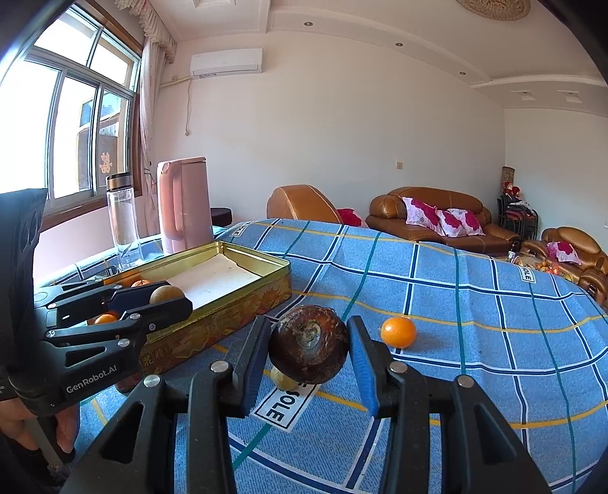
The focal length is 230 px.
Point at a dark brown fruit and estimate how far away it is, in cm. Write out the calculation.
Location: (309, 342)
Edges: (272, 331), (346, 355)
Span in the image = sqrt((346 - 272)^2 + (355 - 331)^2) = 78 px
Physical span: about 3.8 cm
Depth = focal length * physical span / span in the image = 230 * 3.8 / 78 = 11.2 cm
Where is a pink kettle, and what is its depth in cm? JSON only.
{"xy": [184, 211], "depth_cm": 45.6}
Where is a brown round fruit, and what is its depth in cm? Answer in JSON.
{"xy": [167, 292], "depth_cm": 15.2}
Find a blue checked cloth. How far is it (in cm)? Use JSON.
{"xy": [366, 271], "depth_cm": 38.4}
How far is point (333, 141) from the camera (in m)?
2.411
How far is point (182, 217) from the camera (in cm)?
45.7
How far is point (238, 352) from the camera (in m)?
0.089
